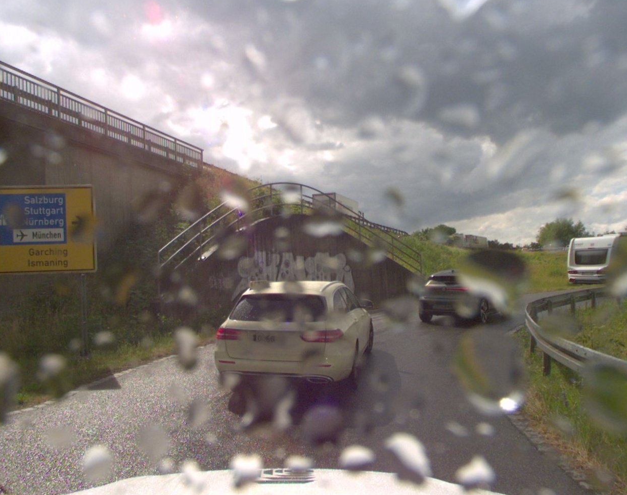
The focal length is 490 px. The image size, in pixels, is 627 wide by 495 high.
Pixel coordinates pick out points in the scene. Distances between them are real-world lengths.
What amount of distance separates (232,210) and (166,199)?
3.01 meters

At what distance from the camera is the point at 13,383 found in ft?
24.2

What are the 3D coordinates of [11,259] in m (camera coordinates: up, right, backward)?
(-0.24, -6.20, -9.45)

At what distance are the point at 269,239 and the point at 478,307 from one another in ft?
24.6

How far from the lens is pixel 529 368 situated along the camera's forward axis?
770 cm

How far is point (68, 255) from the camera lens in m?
9.73

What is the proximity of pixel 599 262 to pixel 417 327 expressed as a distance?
44.3ft

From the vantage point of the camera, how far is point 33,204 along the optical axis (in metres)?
9.65

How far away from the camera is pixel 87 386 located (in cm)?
678

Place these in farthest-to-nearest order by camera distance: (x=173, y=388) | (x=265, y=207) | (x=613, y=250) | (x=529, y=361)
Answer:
1. (x=613, y=250)
2. (x=265, y=207)
3. (x=529, y=361)
4. (x=173, y=388)

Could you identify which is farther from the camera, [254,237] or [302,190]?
[302,190]

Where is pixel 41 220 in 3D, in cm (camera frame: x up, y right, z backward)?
(54, -557, -956)

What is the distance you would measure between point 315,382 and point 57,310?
384 inches

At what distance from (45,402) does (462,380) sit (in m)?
5.75

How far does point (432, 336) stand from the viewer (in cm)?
1174

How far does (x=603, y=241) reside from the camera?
22.8 meters

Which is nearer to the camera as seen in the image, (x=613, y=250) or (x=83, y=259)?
(x=83, y=259)

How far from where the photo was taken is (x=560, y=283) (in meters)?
30.8

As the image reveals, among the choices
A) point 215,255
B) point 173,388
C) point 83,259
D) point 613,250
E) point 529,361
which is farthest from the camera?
point 613,250

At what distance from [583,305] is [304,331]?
13.3 m

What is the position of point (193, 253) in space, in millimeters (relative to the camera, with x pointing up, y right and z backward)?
(-195, -3705, -14679)

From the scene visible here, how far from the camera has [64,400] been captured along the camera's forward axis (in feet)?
19.9
